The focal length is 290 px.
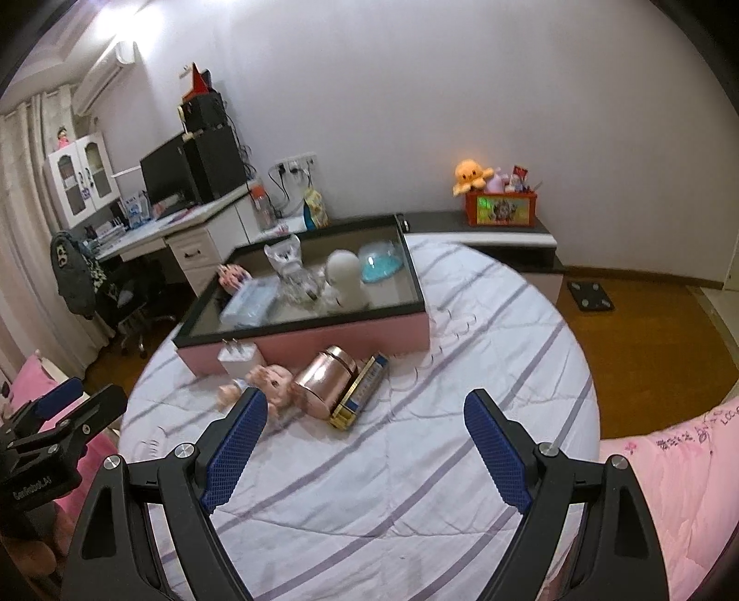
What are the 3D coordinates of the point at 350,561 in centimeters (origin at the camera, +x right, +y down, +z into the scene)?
(-0.9, 16.0, 13.6)

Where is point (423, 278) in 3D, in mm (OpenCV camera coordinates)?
(79, -51, 367)

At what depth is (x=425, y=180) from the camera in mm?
1272

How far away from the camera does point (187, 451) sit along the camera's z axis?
0.219 feet

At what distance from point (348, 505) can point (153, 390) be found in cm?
28.8

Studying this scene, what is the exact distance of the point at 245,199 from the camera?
1.308m

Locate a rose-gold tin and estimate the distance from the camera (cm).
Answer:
[325,381], 22.5 cm

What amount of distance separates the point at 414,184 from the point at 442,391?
4.269ft

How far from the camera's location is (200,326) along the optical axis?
32.4 cm

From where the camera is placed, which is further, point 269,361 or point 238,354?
point 269,361

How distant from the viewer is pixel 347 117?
112.7 centimetres

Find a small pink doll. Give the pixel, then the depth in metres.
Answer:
[273,381], 0.241 metres

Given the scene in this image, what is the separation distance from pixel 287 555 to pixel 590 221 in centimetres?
180.6

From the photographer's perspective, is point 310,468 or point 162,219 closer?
point 310,468

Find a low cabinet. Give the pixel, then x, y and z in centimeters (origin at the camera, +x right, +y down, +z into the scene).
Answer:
(508, 236), at (60.4, -33.9, 105.1)

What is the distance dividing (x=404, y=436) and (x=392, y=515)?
6.5 cm

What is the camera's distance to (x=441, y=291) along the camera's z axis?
1.109 ft

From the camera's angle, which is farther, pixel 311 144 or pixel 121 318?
pixel 121 318

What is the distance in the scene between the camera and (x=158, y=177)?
4.222ft

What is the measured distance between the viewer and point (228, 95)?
3.521 ft

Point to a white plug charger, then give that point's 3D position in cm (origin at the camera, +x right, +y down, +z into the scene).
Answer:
(240,359), at (-11.5, 4.0, 24.9)
